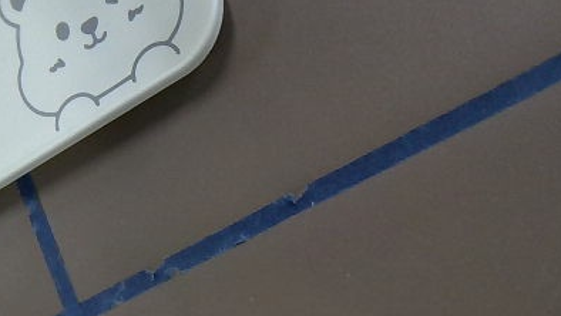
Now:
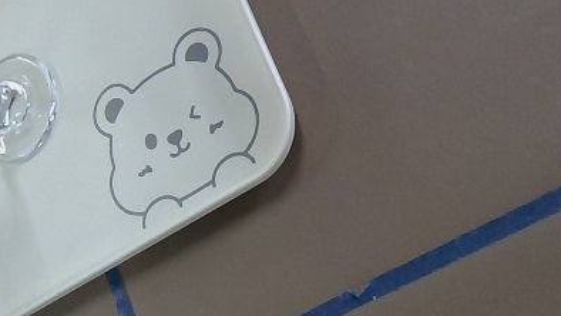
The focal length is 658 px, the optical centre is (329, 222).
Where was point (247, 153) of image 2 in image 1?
[170, 42]
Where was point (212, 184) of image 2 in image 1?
[132, 79]
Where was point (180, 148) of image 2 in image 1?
[95, 39]
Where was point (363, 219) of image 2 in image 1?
[301, 116]
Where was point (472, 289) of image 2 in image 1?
[419, 192]
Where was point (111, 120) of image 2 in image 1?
[18, 7]
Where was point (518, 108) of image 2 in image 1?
out of view
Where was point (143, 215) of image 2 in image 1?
[55, 116]
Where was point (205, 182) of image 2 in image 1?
[124, 77]
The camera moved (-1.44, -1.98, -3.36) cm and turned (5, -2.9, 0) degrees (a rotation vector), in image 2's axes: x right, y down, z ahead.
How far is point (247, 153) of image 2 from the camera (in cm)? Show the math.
In image 1: (170, 42)
Lens distortion: small
Corrected for the turn = (170, 42) rotated by (-5, 2.9, 0) degrees = (208, 104)
Parallax in y = 104 - 153 = -49 px
Pixels from centre = 104 - 222 = -118 px
Depth = (focal length · move down - pixels from centre · move ahead) / parallax = (658 · (-1.98) - (-118) · (-3.36)) / (-49) = (-1302.84 - 396.48) / (-49) = -1699.32 / (-49) = 34.7 cm
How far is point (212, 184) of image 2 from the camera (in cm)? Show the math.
In image 1: (132, 79)
Lens distortion: small
Corrected for the turn = (132, 79) rotated by (-5, 2.9, 0) degrees = (170, 140)
Parallax in y = 140 - 184 = -44 px
Pixels from centre = 140 - 222 = -82 px
Depth = (focal length · move down - pixels from centre · move ahead) / parallax = (658 · (-1.98) - (-82) · (-3.36)) / (-44) = (-1302.84 - 275.52) / (-44) = -1578.36 / (-44) = 35.9 cm
